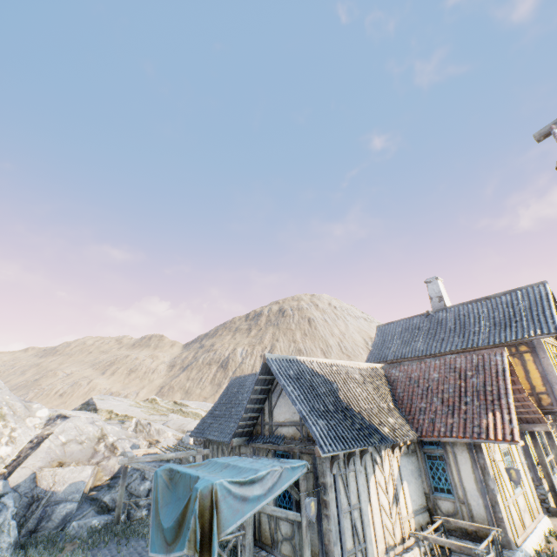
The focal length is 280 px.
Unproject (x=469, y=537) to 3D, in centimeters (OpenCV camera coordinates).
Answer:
(622, 843, 906)

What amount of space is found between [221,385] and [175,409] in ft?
142

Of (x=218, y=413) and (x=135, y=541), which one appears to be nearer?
(x=135, y=541)

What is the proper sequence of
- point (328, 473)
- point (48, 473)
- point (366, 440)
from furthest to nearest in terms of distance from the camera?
point (48, 473)
point (366, 440)
point (328, 473)

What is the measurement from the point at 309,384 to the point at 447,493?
6.08 metres

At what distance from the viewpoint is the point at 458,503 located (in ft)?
31.2

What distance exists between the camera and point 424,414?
36.8ft

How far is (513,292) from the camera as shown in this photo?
51.1 ft

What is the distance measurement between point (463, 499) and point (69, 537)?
1541cm

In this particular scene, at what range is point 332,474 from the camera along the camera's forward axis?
8094mm

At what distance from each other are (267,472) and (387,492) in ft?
15.4

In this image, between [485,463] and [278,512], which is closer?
[278,512]

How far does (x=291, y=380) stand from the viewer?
9.97 m

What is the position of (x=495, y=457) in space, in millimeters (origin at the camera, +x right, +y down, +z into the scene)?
(7620, 6276, 9773)

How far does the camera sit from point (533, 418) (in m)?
11.6

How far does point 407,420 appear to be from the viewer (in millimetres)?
11469

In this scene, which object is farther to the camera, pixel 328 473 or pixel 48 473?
pixel 48 473

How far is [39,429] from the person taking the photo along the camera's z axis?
1723 centimetres

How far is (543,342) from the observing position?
42.5 ft

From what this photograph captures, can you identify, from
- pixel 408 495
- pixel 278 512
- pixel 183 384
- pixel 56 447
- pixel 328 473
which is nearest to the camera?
pixel 278 512

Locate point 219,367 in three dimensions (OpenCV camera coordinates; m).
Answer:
(-16.80, 25.50, 79.62)

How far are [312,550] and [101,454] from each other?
1511 centimetres

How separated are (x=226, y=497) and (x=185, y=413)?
26.2 m
